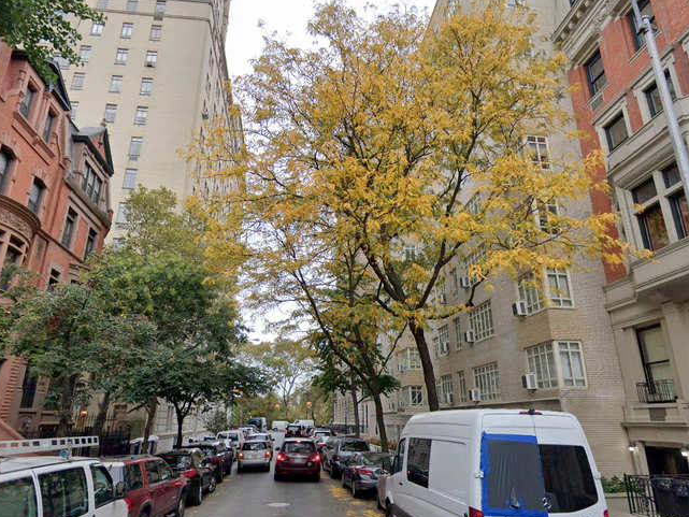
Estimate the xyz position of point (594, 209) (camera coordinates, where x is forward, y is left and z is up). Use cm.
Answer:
(1790, -1042, 206)

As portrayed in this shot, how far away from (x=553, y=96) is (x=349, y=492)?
14653mm

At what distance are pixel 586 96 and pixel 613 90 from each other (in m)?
2.02

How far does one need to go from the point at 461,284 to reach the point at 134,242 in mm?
19725

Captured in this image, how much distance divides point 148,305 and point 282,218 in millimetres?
8948

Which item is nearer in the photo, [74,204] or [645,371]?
[645,371]

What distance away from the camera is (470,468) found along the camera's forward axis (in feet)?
19.0

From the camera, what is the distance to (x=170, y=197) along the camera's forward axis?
2932 centimetres

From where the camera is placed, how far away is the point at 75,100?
41.0m

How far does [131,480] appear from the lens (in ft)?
28.4

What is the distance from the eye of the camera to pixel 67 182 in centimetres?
2249

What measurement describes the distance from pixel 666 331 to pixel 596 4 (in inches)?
534

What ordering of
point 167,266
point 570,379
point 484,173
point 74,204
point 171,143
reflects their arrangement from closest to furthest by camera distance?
1. point 484,173
2. point 570,379
3. point 167,266
4. point 74,204
5. point 171,143

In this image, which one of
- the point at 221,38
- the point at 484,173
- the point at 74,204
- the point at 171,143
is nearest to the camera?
the point at 484,173

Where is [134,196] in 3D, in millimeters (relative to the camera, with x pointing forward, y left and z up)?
(28316, 13826, 4116)

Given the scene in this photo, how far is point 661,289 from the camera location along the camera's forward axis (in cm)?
1332

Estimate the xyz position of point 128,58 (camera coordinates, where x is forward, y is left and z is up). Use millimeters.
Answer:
(43422, 21926, 20291)

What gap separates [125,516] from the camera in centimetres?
755

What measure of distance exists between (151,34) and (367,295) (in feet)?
146

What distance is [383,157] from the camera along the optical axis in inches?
458

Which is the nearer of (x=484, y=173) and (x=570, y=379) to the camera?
(x=484, y=173)

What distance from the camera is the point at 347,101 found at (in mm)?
11777

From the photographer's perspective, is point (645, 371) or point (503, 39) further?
point (645, 371)
